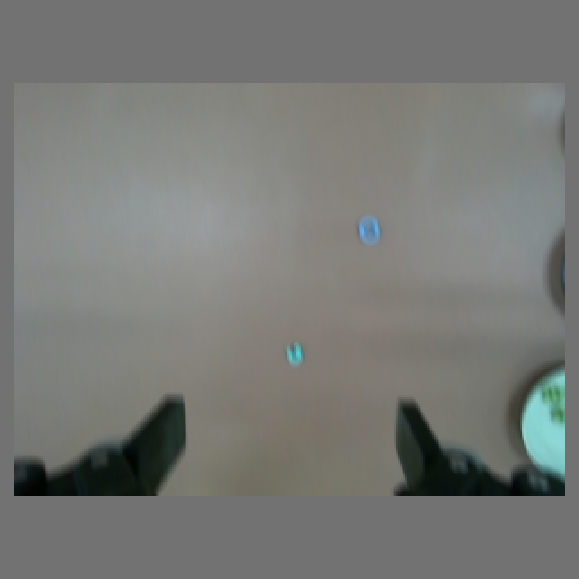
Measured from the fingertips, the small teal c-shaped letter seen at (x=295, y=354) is 44 centimetres away.
